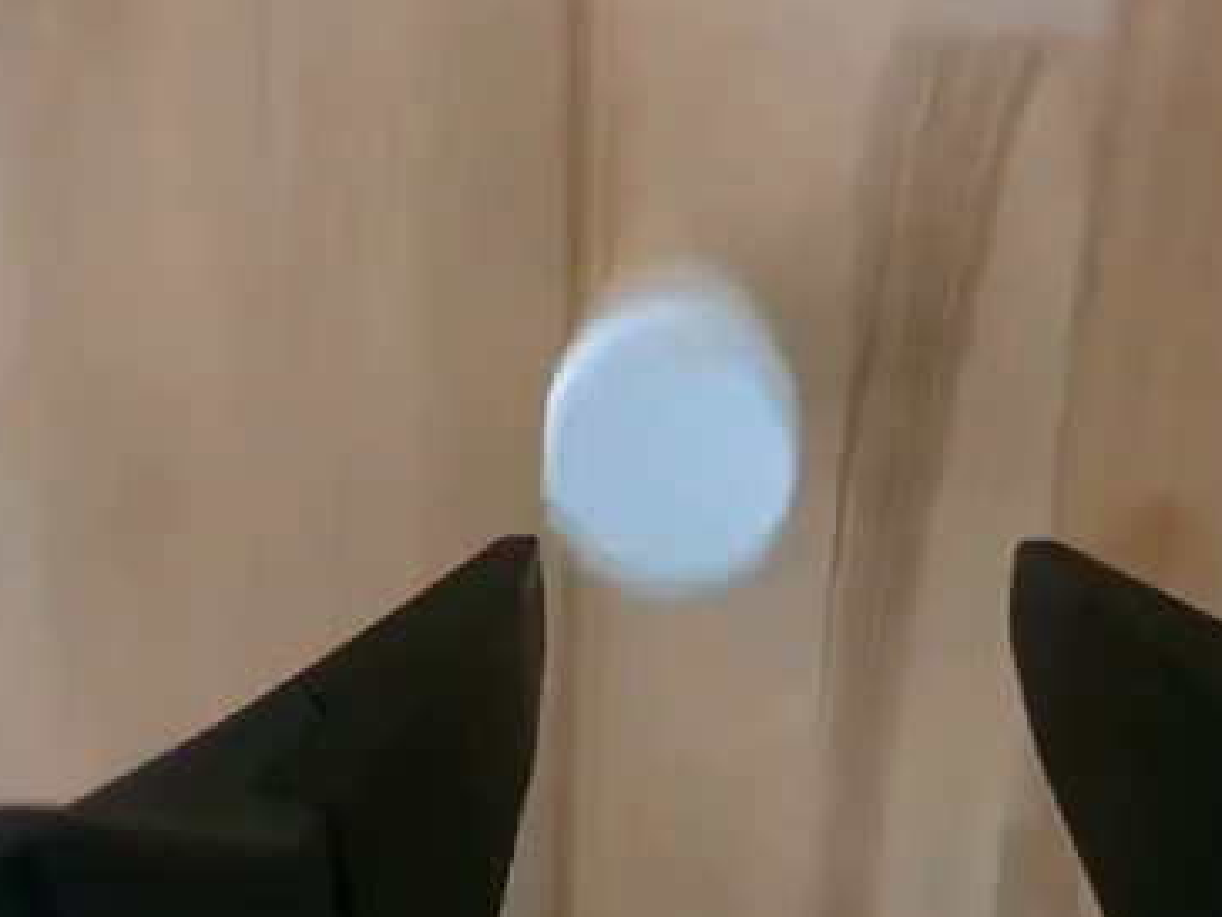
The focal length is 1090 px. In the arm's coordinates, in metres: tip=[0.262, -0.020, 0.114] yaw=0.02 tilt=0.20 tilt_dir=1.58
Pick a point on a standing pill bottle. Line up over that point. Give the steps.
Standing pill bottle: pixel (669, 438)
Going straight down, the gripper lands at: (739, 421)
Gap right in the image ~ -0.014 m
Gap up in the image ~ -0.003 m
Image right, in the arm's axes = (cos(yaw), sin(yaw)) = (cos(0.02), sin(0.02)) = (1.000, 0.020)
Image up, in the arm's axes = (-sin(yaw), cos(yaw)) = (-0.020, 1.000)
Move = gap right * image right + gap up * image up = -0.014 * (1.000, 0.020) + (-0.003) * (-0.020, 1.000) = (-0.014, -0.003) m
Target = tip + move = (0.262, -0.020) + (-0.014, -0.003) = (0.248, -0.023) m
Distance to move = sqrt((-0.014)**2 + (-0.003)**2) = 0.014 m
Lined up to begin with (within 0.02 m)? 0.014 < 0.02, so yes
